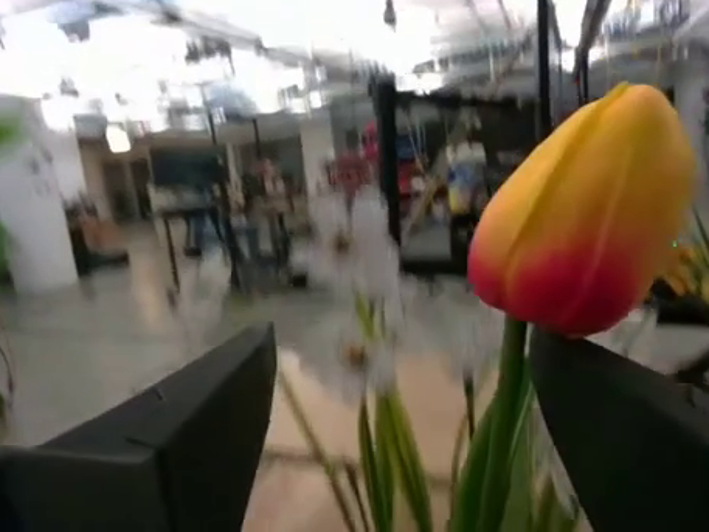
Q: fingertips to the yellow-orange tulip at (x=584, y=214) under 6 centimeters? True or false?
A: true
